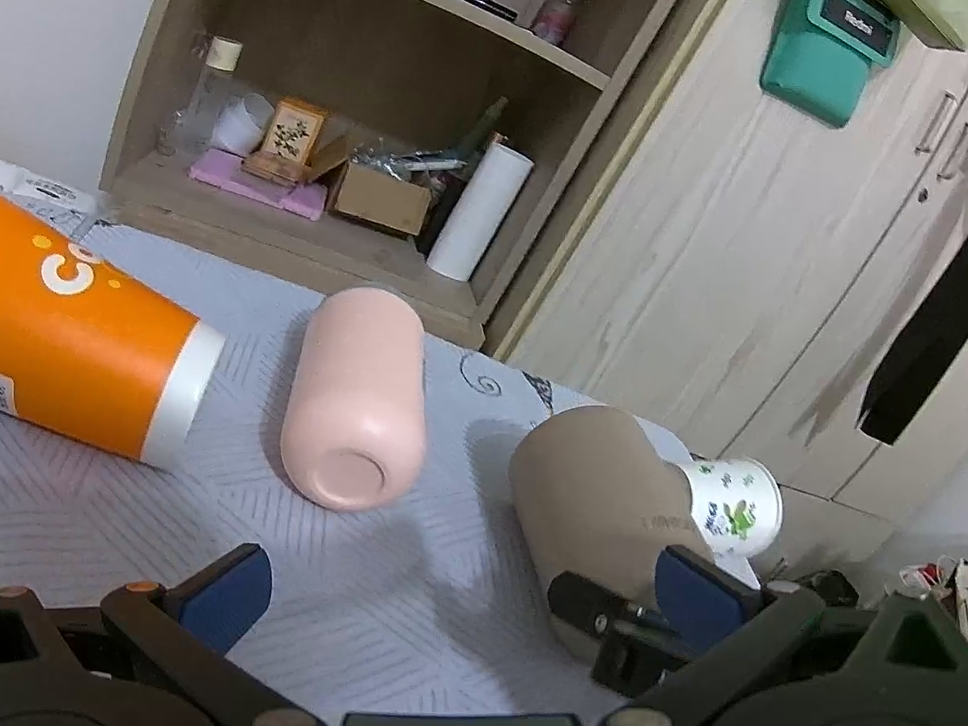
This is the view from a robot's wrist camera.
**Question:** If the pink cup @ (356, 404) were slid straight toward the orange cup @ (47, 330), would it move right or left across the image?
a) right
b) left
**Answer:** b)

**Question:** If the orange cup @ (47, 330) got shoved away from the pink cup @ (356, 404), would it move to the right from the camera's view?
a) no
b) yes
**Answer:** a)

